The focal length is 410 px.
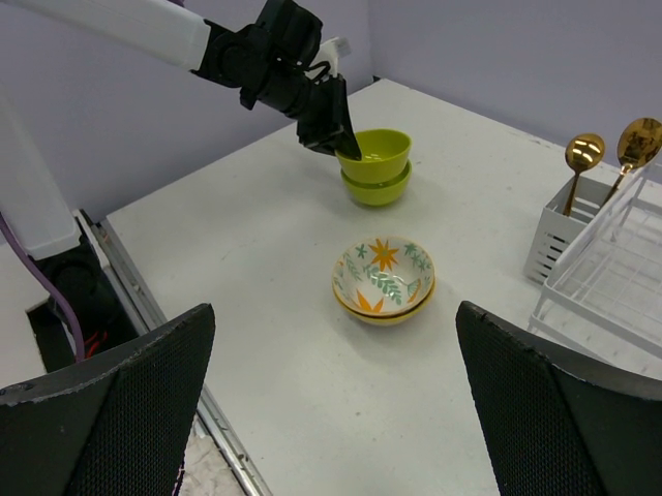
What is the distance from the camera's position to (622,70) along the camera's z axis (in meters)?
0.604

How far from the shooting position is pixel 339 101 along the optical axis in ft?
1.850

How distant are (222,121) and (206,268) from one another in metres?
0.375

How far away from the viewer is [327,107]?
22.03 inches

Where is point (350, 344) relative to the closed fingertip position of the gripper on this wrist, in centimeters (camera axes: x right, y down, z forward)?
(1.4, 9.2, 34.6)

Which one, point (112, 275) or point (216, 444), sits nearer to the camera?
point (216, 444)

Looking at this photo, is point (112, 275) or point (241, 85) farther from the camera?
point (112, 275)

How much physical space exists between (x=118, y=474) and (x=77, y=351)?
0.519 m

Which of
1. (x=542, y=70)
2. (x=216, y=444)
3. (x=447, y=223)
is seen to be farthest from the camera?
(x=542, y=70)

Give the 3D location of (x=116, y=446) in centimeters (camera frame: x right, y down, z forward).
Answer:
(-4.6, 3.9, 8.2)

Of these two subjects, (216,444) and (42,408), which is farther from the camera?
(216,444)

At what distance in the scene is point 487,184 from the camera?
0.671m

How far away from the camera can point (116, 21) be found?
0.376 metres

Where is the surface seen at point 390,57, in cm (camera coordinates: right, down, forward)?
(12.1, -46.7, 95.8)

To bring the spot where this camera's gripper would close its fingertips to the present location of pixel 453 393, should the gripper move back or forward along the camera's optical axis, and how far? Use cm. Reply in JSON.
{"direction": "forward", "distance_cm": 29.0}

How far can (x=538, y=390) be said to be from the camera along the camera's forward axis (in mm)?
88

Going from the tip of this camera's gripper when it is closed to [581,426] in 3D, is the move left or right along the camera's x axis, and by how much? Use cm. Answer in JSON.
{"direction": "right", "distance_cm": 4.5}

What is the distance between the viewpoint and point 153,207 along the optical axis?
2.426ft

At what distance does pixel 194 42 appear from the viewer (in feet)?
1.394

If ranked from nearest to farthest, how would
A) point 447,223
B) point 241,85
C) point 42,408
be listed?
point 42,408
point 241,85
point 447,223

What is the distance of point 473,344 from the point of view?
0.130 metres

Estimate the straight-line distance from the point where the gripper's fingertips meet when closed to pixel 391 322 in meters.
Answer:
0.323

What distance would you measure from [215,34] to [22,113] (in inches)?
15.90

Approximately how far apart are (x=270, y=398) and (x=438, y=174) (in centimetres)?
46.2

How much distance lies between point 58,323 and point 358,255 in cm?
43.7

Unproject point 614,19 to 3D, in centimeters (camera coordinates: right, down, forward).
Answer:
(39.6, -33.8, 57.7)

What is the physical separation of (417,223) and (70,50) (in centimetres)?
60.0
